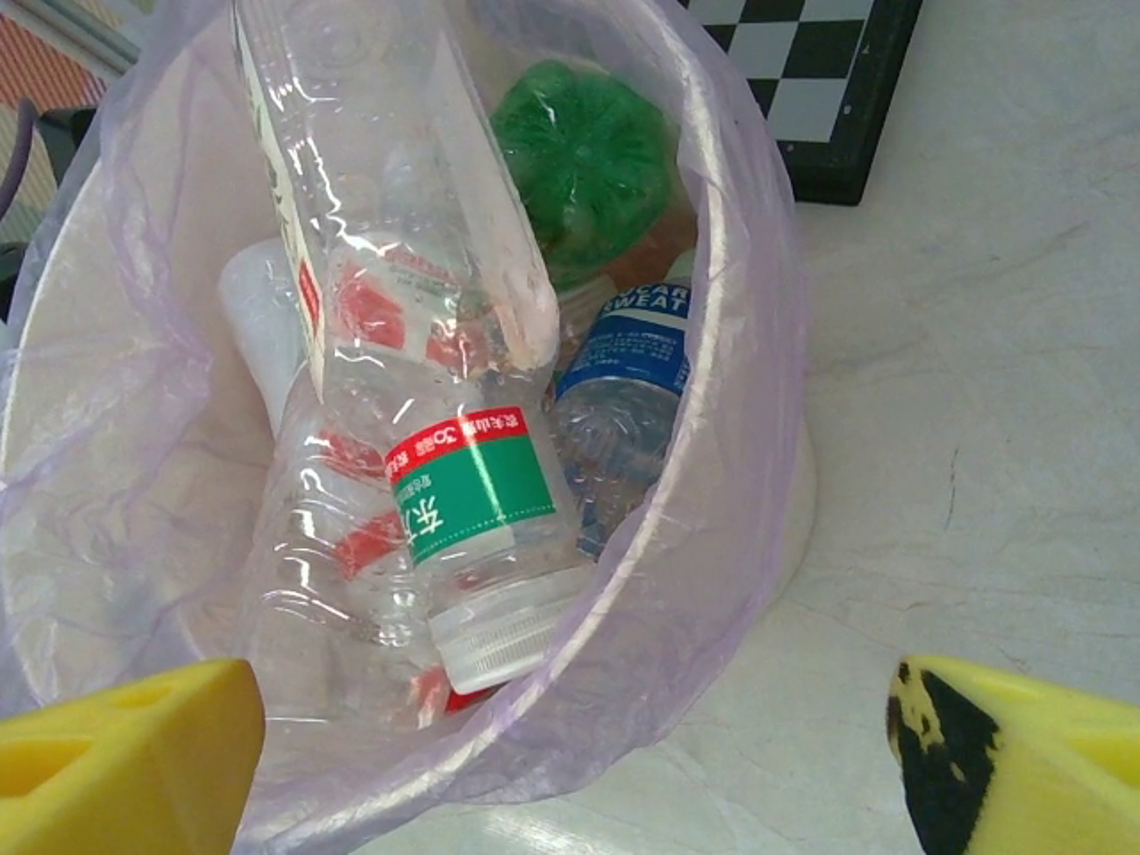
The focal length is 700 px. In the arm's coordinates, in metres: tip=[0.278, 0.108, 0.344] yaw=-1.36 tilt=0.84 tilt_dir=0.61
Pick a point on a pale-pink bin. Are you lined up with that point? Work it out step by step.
Pale-pink bin: pixel (722, 341)
Spot straight below the gripper: (709, 672)
Offset right in the picture ≈ 0.018 m
Offset up in the picture ≈ 0.060 m
Picture right, in the arm's axes = (cos(yaw), sin(yaw)) = (cos(-1.36), sin(-1.36)) = (0.209, -0.978)
Picture up, in the arm's axes = (-sin(yaw), cos(yaw)) = (0.978, 0.209)
Move = offset right · picture right + offset up · picture up = 0.018 · (0.209, -0.978) + 0.060 · (0.978, 0.209) = (0.062, -0.005) m
Target = tip + move = (0.278, 0.108) + (0.062, -0.005) = (0.340, 0.103) m
Distance to move = √(0.062² + (-0.005)²) = 0.062 m
Lined up (within 0.02 m)? 0.062 ≥ 0.02, so no
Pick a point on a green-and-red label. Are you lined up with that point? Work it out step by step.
Green-and-red label: pixel (472, 490)
Spot straight below the gripper: (709, 672)
Offset right in the picture ≈ -0.040 m
Offset up in the picture ≈ 0.038 m
Picture right, in the arm's axes = (cos(yaw), sin(yaw)) = (cos(-1.36), sin(-1.36)) = (0.209, -0.978)
Picture up, in the arm's axes = (-sin(yaw), cos(yaw)) = (0.978, 0.209)
Move = offset right · picture right + offset up · picture up = -0.040 · (0.209, -0.978) + 0.038 · (0.978, 0.209) = (0.029, 0.047) m
Target = tip + move = (0.278, 0.108) + (0.029, 0.047) = (0.307, 0.155) m
Distance to move = √(0.029² + 0.047²) = 0.055 m
Lined up (within 0.02 m)? 0.055 ≥ 0.02, so no
